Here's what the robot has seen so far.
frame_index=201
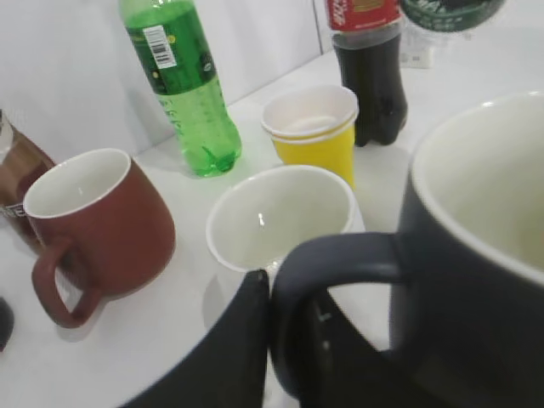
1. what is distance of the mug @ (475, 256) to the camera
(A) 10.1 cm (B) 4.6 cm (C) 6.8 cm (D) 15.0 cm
(C) 6.8 cm
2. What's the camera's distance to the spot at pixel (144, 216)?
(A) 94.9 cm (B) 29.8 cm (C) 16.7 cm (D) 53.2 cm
(B) 29.8 cm
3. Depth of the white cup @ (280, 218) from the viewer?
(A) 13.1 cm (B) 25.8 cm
(B) 25.8 cm
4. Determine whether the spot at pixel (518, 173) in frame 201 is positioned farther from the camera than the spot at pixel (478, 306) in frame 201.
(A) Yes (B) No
(A) Yes
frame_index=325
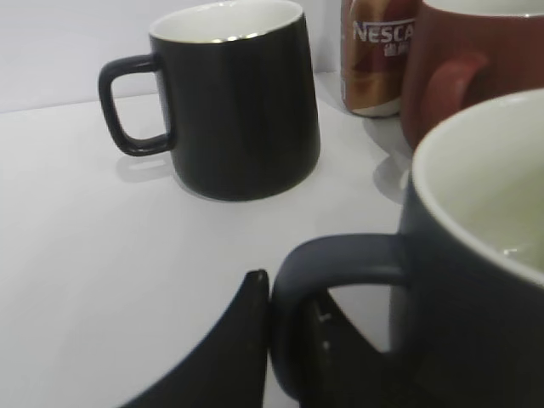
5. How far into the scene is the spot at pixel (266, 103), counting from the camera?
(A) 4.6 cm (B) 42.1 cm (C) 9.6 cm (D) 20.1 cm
(D) 20.1 cm
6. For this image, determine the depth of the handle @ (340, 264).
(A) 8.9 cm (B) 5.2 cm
(A) 8.9 cm
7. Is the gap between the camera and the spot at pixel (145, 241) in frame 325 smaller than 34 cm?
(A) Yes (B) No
(A) Yes
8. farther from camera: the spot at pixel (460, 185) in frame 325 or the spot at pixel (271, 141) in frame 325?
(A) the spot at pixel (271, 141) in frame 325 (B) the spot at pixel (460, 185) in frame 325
(A) the spot at pixel (271, 141) in frame 325
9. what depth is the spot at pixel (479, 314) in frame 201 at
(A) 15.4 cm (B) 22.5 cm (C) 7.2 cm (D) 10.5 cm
(C) 7.2 cm
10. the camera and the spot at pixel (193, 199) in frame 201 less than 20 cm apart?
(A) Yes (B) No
(B) No
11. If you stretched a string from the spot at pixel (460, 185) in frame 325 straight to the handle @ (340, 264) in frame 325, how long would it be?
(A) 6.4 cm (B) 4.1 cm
(B) 4.1 cm
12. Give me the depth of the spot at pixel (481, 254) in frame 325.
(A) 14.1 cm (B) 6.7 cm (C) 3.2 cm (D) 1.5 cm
(B) 6.7 cm
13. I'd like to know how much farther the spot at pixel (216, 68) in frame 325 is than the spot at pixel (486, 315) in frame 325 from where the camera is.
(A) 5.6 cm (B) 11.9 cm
(B) 11.9 cm
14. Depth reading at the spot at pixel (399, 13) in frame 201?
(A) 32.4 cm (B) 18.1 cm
(A) 32.4 cm
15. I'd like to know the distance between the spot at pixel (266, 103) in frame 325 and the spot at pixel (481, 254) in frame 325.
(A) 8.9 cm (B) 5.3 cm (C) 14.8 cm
(C) 14.8 cm
